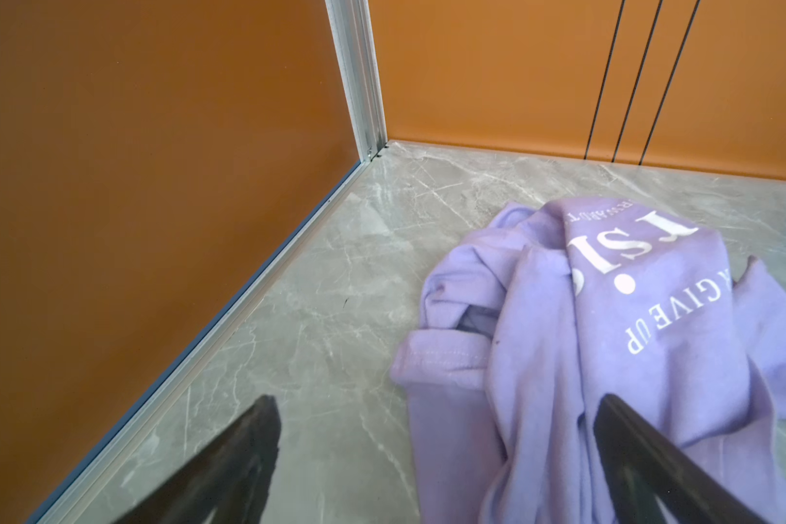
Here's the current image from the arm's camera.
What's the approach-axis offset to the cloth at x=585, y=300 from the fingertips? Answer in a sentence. Looking down the gripper's axis, the fingertips are behind the cloth at x=585, y=300 by 8.3 centimetres.
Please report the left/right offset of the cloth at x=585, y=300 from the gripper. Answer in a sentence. The arm's lateral step to align the jaws with the cloth at x=585, y=300 is 8.2 centimetres to the right.
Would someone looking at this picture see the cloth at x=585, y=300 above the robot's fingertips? Yes.
